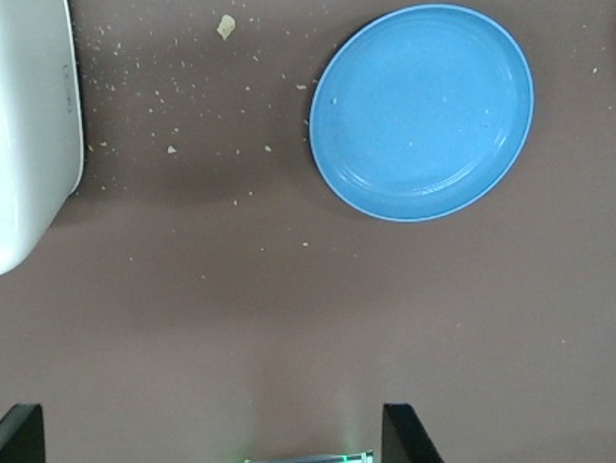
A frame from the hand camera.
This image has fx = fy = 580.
Is point x=359, y=450 less than 33 centimetres from the camera? No.
Is point x=268, y=246 less than 30 centimetres from the camera? No.
Is point x=316, y=322 less than 100 centimetres from the camera? Yes.
